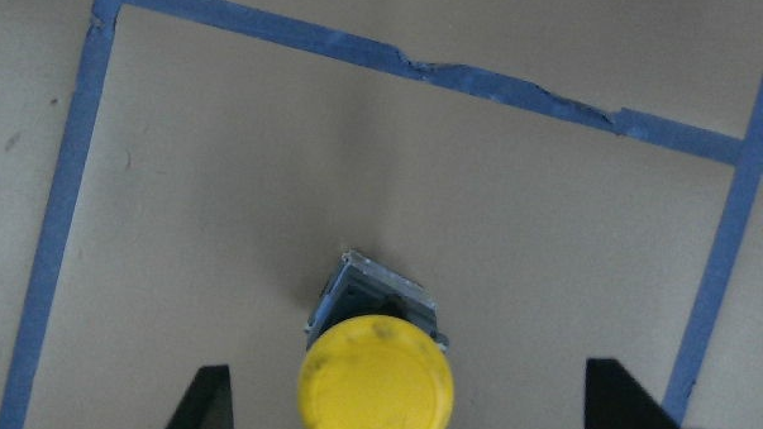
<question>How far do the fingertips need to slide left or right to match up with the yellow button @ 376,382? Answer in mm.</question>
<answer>8 left</answer>
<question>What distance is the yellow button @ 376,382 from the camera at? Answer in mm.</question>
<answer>141</answer>
